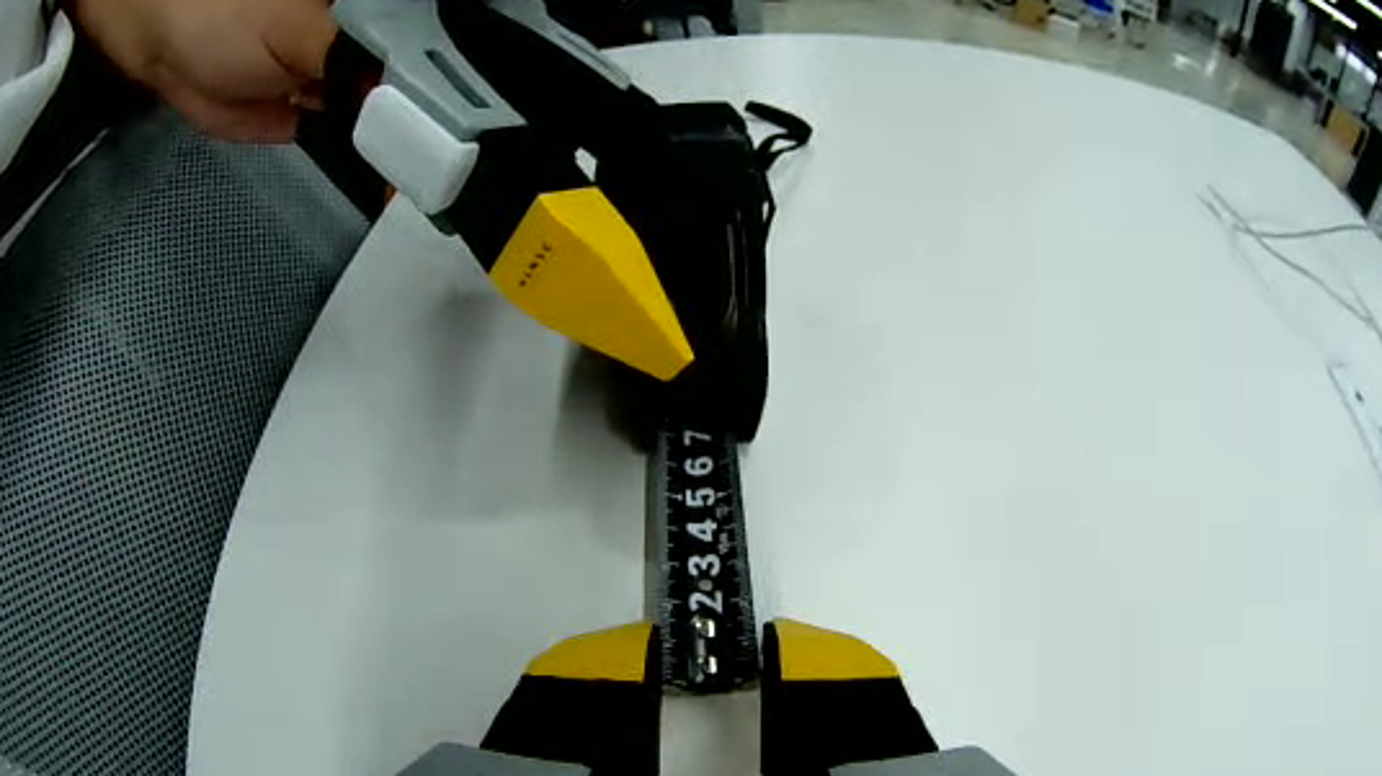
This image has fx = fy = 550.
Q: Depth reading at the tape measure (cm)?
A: 14.3 cm
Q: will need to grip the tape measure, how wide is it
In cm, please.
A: 2.5 cm
